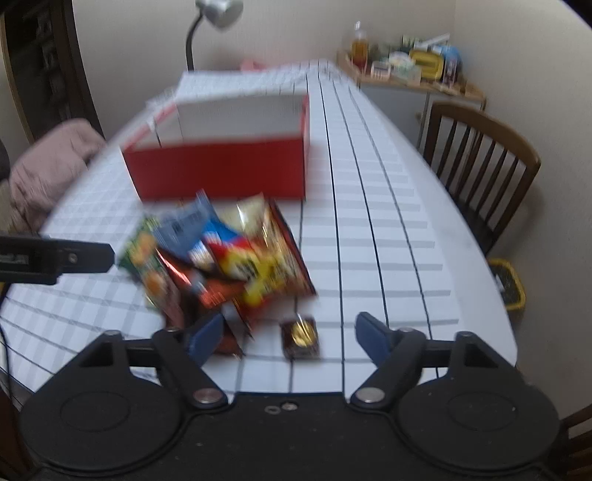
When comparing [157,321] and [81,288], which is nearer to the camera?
[157,321]

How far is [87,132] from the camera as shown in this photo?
3.057ft

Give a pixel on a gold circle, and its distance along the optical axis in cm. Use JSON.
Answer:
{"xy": [299, 338], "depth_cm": 23.1}

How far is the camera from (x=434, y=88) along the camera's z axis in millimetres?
844

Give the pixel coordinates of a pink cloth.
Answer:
(48, 166)

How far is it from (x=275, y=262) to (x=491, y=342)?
0.255 metres

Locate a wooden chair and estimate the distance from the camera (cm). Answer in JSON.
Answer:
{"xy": [481, 159], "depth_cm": 80.4}

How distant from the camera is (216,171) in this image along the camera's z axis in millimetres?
365

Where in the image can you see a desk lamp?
[218,15]

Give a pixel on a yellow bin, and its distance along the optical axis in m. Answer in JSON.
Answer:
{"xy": [510, 285], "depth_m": 0.817}

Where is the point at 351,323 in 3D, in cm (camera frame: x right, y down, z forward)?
(6.1, 7.3, 26.8)

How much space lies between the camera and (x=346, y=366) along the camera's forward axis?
0.780 ft

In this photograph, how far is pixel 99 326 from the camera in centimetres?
26.4

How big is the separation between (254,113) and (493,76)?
1.043 meters

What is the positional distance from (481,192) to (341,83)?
65.6 centimetres

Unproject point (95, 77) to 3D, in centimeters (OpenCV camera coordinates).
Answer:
(-99.3, -88.3, 92.1)

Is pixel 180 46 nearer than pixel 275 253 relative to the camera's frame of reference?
No

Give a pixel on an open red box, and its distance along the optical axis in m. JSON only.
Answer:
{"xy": [222, 174], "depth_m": 0.369}

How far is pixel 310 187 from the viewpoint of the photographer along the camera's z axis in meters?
0.427

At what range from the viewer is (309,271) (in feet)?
1.036

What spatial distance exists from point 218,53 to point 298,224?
1.108 meters

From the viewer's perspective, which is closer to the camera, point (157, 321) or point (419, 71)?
point (157, 321)

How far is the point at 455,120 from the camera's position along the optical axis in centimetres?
77.3
